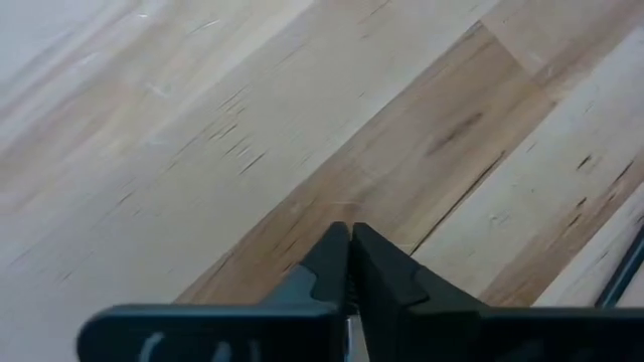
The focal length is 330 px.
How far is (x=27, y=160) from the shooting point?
0.304ft

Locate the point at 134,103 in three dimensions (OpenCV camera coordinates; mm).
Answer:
(-57, -24, 96)

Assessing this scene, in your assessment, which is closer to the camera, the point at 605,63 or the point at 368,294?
the point at 368,294

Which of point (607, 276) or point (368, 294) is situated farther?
point (607, 276)

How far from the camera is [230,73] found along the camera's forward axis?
3.93 inches

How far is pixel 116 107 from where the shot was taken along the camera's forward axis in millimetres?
96

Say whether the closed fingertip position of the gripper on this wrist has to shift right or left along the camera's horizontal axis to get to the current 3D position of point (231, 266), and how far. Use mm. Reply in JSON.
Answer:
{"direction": "left", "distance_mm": 38}

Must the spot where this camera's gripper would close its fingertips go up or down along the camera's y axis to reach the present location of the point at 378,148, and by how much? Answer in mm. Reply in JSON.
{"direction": "up", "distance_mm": 30}

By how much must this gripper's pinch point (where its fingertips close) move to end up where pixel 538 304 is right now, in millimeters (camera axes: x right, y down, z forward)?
(63, 22, 0)

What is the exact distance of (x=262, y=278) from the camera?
9.9cm

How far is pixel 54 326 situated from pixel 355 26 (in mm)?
127

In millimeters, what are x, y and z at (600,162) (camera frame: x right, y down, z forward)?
(97, -8, 113)

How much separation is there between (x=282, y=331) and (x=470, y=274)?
3.55 inches

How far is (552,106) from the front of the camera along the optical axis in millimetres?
112

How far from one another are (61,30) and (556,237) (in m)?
0.170

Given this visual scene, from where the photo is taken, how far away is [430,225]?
0.106m

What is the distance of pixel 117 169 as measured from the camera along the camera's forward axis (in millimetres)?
95

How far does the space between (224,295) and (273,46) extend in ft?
0.255

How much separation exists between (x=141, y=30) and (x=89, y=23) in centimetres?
1.5

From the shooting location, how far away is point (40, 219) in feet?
0.303

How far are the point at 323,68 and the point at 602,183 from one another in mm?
105

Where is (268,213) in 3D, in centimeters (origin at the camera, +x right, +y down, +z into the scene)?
(-1.7, 0.9, 10.0)

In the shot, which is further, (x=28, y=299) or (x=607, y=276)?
(x=607, y=276)

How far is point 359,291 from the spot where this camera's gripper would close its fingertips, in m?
0.022

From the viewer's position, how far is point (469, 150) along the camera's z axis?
10.8cm
